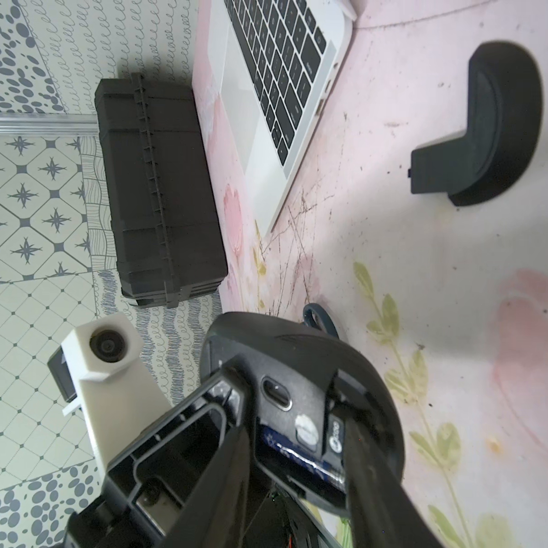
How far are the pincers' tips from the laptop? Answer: 27.0 cm
